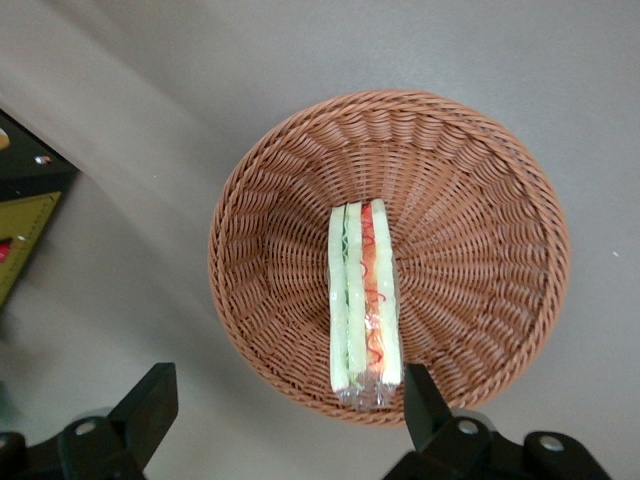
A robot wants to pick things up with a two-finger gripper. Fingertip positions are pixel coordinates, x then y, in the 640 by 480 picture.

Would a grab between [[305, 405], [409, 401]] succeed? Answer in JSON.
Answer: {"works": false, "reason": "misses"}

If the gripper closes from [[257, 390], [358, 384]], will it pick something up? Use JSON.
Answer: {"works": false, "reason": "finger_hits_object"}

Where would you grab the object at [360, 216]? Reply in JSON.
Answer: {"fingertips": [[322, 334], [406, 324]]}

